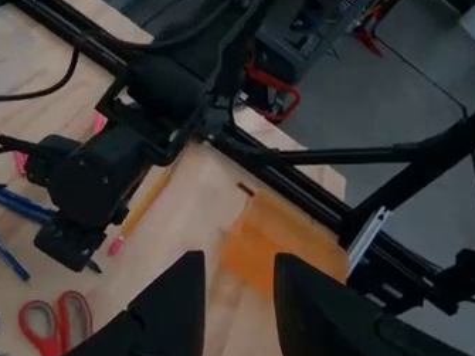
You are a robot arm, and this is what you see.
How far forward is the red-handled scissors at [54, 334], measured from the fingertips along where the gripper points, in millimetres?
about 319 millimetres
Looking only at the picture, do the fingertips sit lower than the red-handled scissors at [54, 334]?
no
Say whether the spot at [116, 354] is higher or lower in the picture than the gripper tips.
lower
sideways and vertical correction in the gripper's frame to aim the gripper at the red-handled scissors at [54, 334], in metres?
0.171 metres to the left, then 0.254 metres down
